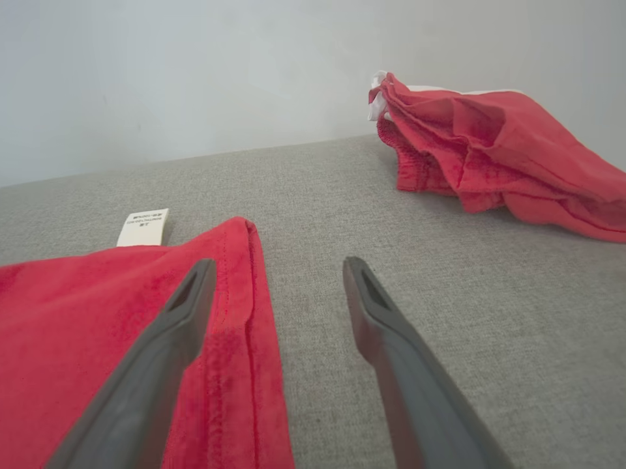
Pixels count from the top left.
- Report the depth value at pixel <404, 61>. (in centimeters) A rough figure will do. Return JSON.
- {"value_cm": 47}
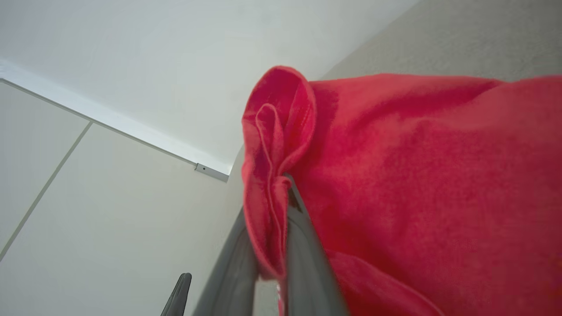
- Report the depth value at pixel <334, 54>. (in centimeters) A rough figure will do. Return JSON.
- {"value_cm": 52}
